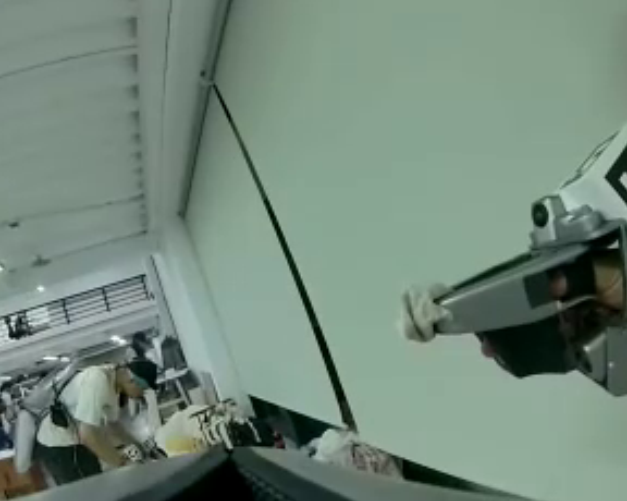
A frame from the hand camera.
Which sits in front relative to the camera, point (366, 88) or point (123, 70)? point (366, 88)
Point (477, 59) vs point (480, 238), which is nearer the lens? point (477, 59)
How far does point (242, 77) lie from the point of view of this shot, in cm? A rough figure will do. 139 centimetres
